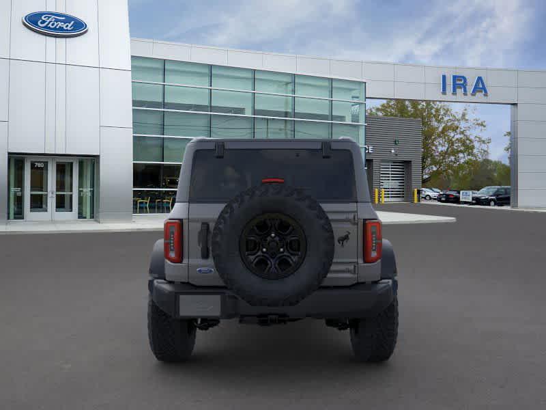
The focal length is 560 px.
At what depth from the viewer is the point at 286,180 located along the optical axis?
15.4 ft

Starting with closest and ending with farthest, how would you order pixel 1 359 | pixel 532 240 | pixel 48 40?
pixel 1 359 < pixel 532 240 < pixel 48 40

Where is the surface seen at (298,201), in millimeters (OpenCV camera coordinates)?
(187, -22, 4121)

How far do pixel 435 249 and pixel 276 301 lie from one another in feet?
35.5

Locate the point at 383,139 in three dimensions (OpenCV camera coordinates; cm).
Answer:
(1021, -600, 5197)

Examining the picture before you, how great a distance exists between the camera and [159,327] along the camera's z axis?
473 centimetres

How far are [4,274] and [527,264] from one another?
32.5 feet

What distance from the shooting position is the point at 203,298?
4.29 m

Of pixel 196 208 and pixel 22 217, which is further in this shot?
pixel 22 217

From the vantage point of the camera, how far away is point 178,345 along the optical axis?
478 centimetres

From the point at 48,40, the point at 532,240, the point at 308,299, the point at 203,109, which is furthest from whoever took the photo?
the point at 203,109

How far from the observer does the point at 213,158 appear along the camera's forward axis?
15.6ft

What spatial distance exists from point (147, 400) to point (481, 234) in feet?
55.3

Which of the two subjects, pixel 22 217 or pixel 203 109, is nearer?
pixel 22 217

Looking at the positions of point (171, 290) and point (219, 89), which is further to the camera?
point (219, 89)

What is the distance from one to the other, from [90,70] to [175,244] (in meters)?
20.6

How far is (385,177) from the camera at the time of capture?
53.8m

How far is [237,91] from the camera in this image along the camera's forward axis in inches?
1145

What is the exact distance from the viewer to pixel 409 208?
1543 inches

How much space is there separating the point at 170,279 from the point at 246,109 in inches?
1002

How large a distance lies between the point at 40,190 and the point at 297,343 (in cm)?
2081

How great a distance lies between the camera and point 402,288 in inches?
337

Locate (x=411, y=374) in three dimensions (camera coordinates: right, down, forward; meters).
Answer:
(1.12, 1.38, 4.59)
